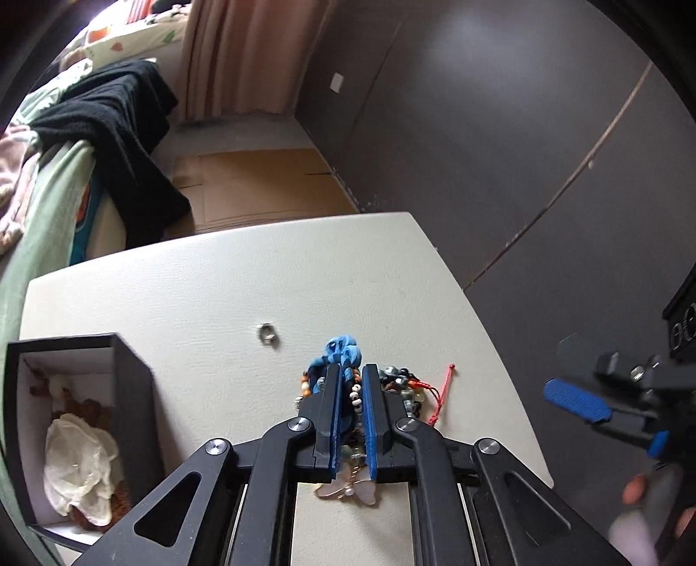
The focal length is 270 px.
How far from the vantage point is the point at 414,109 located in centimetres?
61.7

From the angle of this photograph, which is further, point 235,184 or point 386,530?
point 235,184

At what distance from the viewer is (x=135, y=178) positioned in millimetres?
414

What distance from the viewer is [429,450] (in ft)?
0.21

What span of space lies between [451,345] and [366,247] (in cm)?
12.0

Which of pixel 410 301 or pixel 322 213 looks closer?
pixel 410 301

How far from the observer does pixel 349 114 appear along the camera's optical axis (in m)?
0.87

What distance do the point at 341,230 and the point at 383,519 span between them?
0.24 m

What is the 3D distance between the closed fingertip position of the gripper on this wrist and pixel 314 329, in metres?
0.07

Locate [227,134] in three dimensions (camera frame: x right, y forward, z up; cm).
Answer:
(-60.3, 102.8, 82.5)

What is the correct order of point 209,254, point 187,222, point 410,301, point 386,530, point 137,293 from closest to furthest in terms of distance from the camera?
1. point 386,530
2. point 137,293
3. point 209,254
4. point 410,301
5. point 187,222

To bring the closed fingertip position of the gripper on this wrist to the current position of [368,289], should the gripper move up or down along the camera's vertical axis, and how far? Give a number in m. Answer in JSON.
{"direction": "up", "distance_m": 0.046}

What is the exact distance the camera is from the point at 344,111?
896mm

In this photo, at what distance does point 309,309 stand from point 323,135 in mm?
1181

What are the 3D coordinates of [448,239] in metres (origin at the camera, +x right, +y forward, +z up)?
(0.258, 0.660, 0.165)

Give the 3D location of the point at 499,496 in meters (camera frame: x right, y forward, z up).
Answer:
(0.035, 0.044, -0.046)

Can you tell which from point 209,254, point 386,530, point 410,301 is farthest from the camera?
point 410,301

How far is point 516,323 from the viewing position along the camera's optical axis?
1.733ft

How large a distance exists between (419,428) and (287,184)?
1035 mm

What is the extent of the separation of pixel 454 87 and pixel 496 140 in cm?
20.0

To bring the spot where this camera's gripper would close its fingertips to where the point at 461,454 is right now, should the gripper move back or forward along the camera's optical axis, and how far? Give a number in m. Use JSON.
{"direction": "back", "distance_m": 0.063}

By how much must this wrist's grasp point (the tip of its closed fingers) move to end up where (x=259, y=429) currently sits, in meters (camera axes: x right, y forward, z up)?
(-0.056, 0.015, -0.043)

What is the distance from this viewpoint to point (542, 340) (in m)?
0.47

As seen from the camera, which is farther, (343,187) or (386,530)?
(343,187)

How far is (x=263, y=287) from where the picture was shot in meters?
0.20

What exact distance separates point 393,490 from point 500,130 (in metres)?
0.66

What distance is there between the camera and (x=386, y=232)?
269mm
